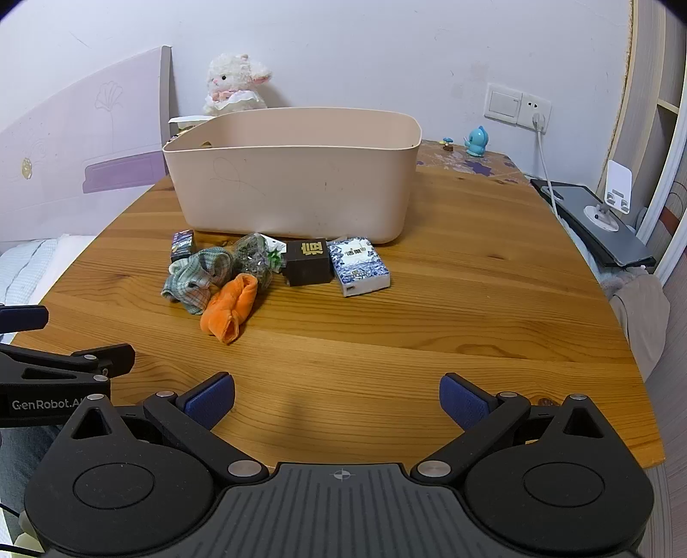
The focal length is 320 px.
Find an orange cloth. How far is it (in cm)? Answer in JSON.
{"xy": [230, 307], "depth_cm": 26.1}
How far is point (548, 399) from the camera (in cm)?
21.8
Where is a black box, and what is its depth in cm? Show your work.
Pixel: (308, 266)
Edge pixels: (303, 240), (308, 284)
Apparent size = sqrt((308 - 303)**2 + (284 - 240)**2) = 44 px
Actual size ~ 4.3 cm
Depth = focal length * actual size / apparent size = 320 * 4.3 / 44 = 31.3 cm
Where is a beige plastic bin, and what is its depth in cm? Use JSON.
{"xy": [306, 173], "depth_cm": 29.0}
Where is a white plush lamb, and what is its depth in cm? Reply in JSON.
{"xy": [232, 76], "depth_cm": 53.9}
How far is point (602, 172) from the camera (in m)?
0.63
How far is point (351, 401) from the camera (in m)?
0.23
